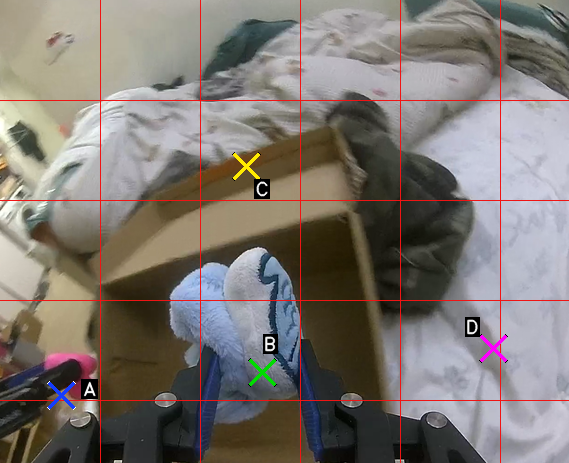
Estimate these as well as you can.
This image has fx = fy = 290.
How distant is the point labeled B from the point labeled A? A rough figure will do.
1.65m

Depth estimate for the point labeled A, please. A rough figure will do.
0.97m

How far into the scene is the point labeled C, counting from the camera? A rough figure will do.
0.38m

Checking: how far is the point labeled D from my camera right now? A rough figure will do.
0.20m

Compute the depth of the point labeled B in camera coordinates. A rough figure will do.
0.10m

